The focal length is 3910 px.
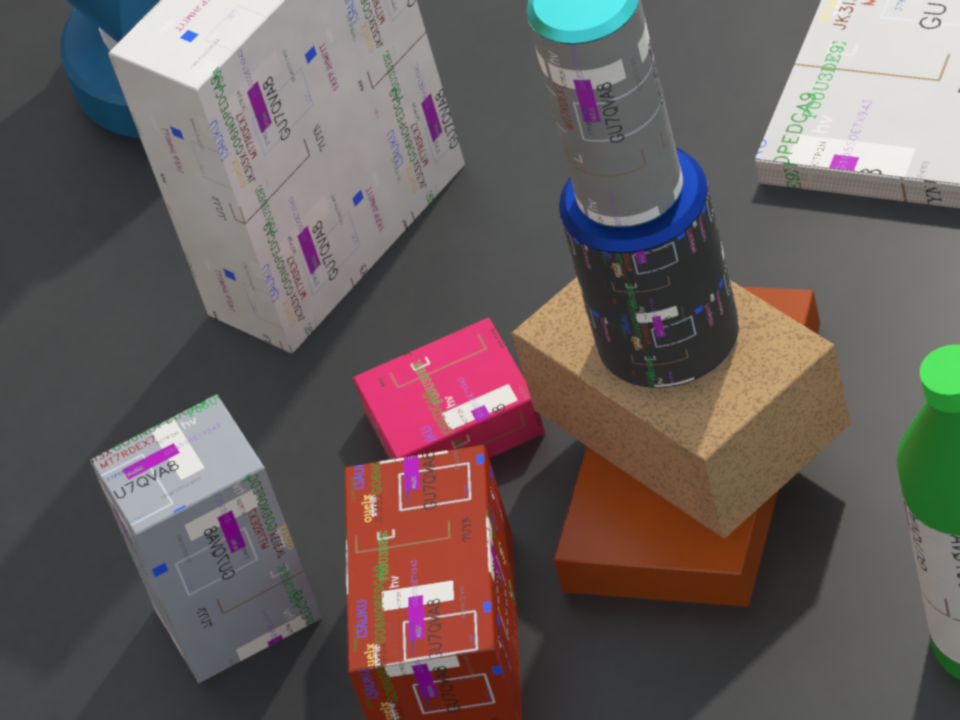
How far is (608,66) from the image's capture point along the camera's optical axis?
1819mm

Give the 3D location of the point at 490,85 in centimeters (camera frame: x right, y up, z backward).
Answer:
(0.6, 16.0, -228.3)

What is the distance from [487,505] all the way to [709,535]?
11.5 cm

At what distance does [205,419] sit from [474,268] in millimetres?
260

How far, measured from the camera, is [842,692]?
1945 mm

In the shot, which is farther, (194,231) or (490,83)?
(490,83)

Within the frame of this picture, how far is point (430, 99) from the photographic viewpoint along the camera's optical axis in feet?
7.192

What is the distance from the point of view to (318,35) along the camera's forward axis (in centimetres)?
208.7

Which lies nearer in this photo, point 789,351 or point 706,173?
point 789,351

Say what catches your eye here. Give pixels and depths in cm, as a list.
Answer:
- can (607, 107): 183.7 cm

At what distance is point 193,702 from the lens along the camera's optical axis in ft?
6.644

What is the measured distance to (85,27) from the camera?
2335 millimetres

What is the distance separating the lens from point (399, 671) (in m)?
1.924

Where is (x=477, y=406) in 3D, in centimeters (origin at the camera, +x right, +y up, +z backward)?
(-0.1, -2.5, -207.9)

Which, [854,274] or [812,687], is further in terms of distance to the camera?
[854,274]

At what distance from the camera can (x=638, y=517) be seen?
2.009m

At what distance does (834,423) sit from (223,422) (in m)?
0.313

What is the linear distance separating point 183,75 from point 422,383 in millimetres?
213
